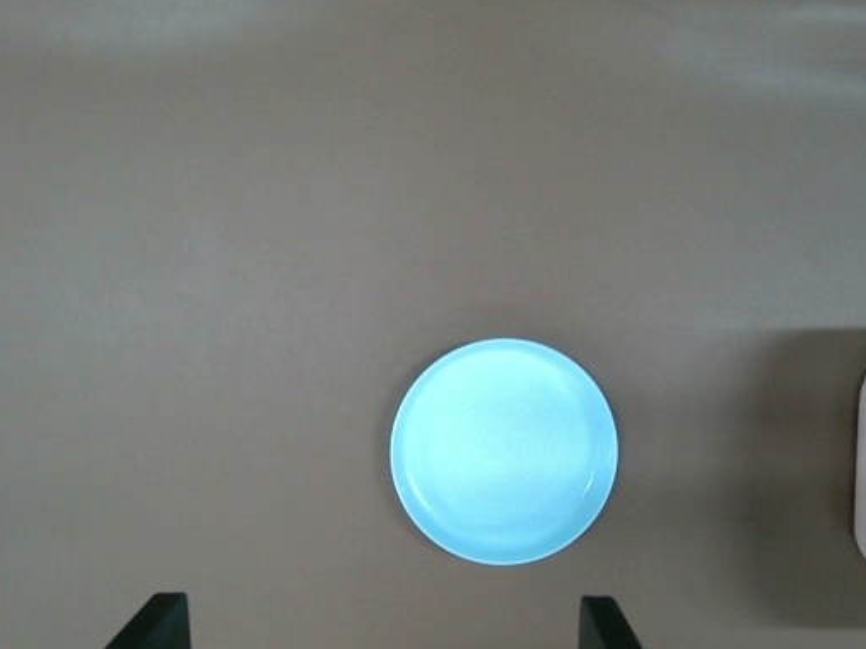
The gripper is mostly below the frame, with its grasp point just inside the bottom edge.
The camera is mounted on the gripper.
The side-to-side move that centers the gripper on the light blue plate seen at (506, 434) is 7.7 centimeters right.
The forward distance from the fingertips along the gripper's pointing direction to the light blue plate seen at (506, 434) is 39.2 centimeters.
